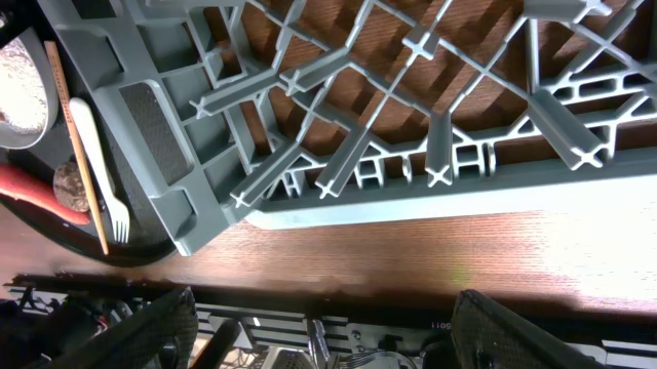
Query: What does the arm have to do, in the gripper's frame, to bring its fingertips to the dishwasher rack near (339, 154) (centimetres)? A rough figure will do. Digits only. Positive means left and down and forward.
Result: (-1, -1, +11)
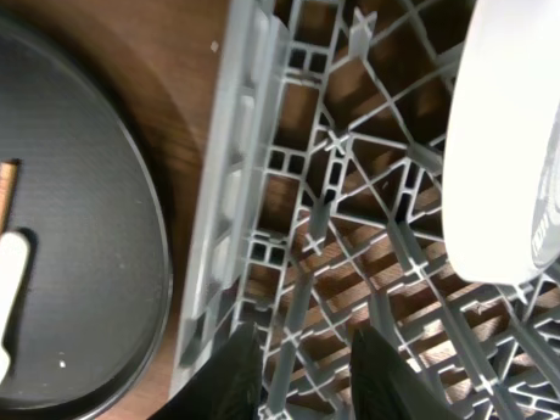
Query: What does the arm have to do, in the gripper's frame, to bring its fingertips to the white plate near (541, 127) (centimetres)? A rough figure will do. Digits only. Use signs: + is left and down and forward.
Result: (-6, -4, +3)
